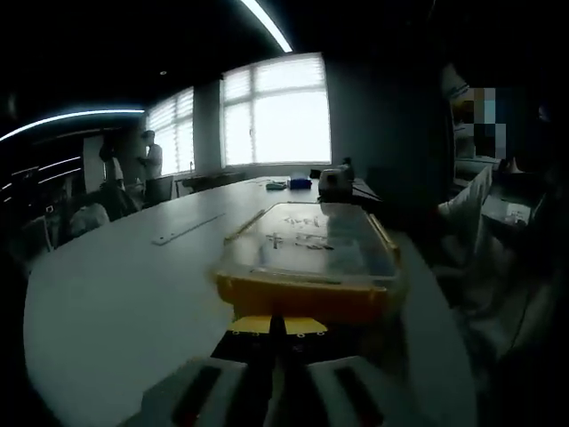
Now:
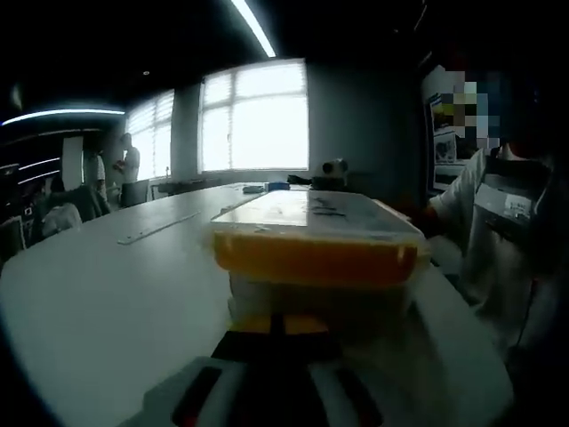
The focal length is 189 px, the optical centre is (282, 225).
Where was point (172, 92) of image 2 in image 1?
[191, 89]
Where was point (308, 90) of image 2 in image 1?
[328, 84]
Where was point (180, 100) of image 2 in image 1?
[200, 97]
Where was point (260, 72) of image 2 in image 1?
[278, 67]
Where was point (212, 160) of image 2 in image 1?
[236, 155]
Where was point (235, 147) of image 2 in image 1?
[257, 142]
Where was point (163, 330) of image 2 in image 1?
[197, 317]
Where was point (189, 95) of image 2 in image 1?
[209, 92]
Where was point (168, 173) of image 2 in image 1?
[192, 167]
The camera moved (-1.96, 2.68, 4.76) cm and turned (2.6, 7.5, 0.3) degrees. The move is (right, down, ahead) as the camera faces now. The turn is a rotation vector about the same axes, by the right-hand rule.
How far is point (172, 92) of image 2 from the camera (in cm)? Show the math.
Same point in image 1: (191, 89)
Lens distortion: too large to triangulate
Estimated depth ≈ 257.9 cm
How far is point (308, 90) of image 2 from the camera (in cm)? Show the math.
Same point in image 1: (328, 84)
Lens distortion: too large to triangulate
Estimated depth ≈ 212.0 cm
